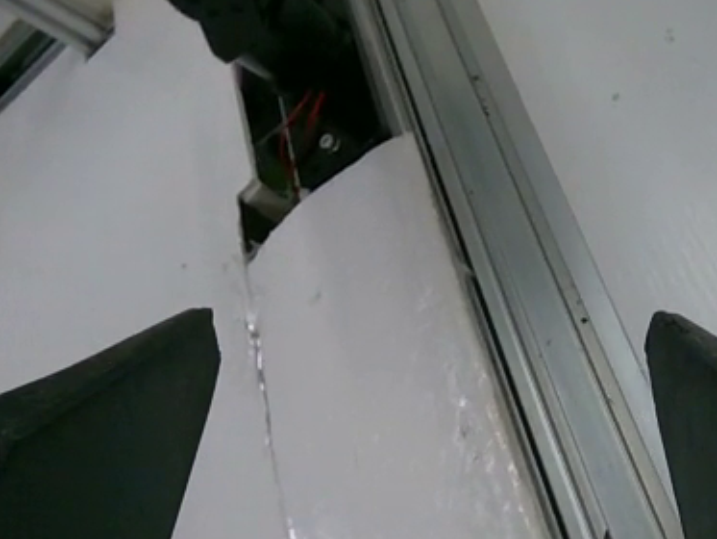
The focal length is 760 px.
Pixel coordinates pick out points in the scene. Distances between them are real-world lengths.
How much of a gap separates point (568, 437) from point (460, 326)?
7.7cm

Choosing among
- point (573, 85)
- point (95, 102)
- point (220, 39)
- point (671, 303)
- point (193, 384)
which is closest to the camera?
point (193, 384)

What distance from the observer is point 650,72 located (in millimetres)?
355

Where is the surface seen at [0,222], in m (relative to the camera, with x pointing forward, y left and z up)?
(0.797, 0.352, 0.048)

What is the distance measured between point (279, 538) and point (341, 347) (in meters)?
0.106

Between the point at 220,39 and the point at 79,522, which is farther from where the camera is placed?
the point at 220,39

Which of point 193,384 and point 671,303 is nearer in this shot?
point 193,384

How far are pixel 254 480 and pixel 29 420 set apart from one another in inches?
14.44

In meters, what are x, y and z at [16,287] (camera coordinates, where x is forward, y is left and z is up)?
(0.725, 0.305, -0.015)

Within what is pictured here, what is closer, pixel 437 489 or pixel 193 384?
pixel 193 384

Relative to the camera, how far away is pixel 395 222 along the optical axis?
0.425 meters

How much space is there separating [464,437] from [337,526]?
0.087 meters

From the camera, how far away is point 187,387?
0.459ft

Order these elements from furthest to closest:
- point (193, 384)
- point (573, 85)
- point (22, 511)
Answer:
point (573, 85), point (193, 384), point (22, 511)

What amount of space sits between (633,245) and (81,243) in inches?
19.44

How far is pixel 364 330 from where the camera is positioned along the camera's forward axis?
0.420 m

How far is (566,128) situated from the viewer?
380 millimetres

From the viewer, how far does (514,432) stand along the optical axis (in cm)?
34.8

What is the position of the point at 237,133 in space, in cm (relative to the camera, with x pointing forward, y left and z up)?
(57.5, 8.9, 10.2)

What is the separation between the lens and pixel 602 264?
34.2 cm

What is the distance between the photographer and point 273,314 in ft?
1.566

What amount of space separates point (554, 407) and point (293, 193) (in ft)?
0.788

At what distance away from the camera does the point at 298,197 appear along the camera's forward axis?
0.501 metres
